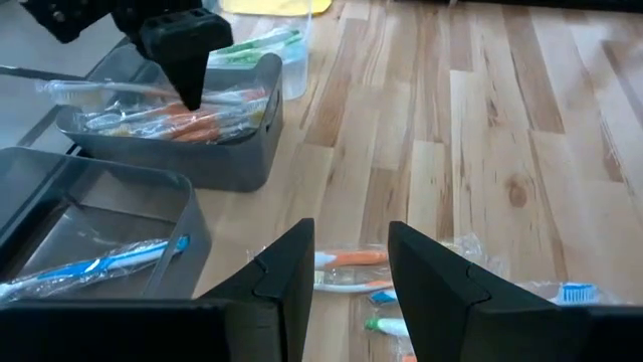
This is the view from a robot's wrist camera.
To line the gripper up with the blue brush at (95, 266), it needs to move 0.209 metres to the left.
In the wrist view, the vertical jog that puts the tool tip in line with the orange toothbrush at (347, 259) is 0.111 metres down.
The approach-axis offset between the TCP and the orange toothbrush at (347, 259) is 0.159 metres.
From the lens, the blue brush at (95, 266) is about 0.281 metres away.
